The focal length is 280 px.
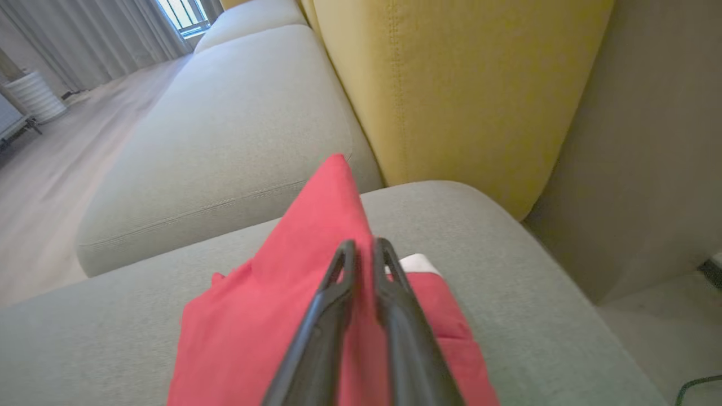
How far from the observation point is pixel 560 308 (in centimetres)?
22.5

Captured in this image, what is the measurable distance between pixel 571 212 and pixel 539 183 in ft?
0.271

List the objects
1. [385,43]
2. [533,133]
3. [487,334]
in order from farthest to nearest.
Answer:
[533,133]
[385,43]
[487,334]

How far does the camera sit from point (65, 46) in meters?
2.542

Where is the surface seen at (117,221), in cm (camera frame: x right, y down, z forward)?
(-40.3, -0.5, 44.6)

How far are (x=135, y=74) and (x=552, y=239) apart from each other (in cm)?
382.6

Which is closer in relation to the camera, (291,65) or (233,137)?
(233,137)

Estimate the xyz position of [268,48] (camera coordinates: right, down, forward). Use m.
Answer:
(-0.308, -0.584, 0.906)

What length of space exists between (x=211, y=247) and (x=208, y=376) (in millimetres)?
188

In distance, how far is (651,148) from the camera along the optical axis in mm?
336

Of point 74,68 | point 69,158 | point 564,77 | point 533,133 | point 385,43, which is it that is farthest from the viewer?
point 74,68

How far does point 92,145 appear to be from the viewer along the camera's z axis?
1670mm

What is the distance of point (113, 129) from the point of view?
5.796 feet

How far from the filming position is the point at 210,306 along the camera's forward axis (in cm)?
22.2

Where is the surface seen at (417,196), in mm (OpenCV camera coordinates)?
(70, -36, 346)

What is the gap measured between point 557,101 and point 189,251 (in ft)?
1.748

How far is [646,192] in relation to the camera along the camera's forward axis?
364 millimetres

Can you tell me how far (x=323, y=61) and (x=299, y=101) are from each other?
28.5 cm

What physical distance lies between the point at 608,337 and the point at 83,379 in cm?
43.7

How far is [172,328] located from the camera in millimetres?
249

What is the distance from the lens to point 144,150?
56.6 cm

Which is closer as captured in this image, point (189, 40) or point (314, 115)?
point (314, 115)

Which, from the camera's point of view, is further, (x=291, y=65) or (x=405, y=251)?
(x=291, y=65)
